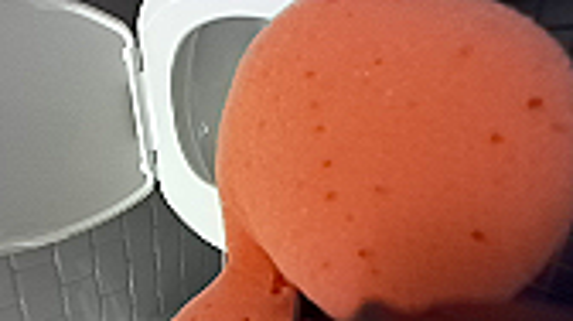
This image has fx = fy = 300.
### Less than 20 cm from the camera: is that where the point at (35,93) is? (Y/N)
N

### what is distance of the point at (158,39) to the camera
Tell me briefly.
Around 42.8 cm.

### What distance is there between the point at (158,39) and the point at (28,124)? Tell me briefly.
Looks like 21.8 cm.

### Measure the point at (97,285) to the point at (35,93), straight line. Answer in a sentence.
My estimate is 57.1 cm.

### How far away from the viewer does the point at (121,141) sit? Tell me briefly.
Estimated at 48.5 cm.

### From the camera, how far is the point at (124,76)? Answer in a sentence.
It's about 47.6 cm away.

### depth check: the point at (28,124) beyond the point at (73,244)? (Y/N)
N

